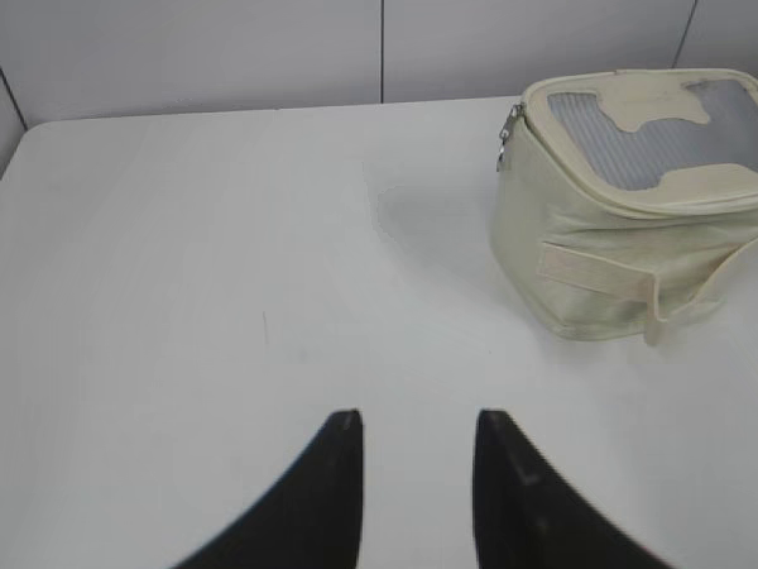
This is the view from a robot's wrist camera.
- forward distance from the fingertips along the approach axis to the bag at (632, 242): 291 mm
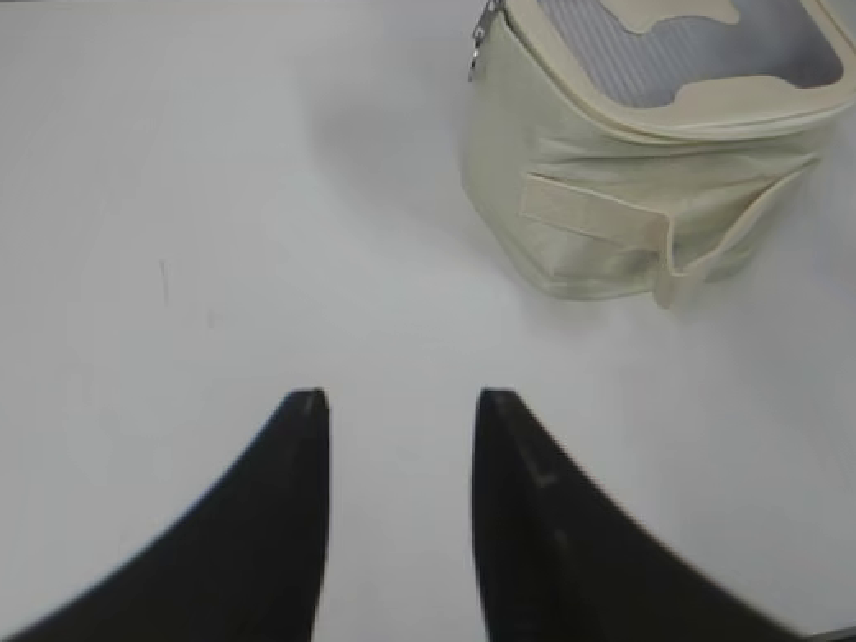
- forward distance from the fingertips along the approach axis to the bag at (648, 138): 273 mm
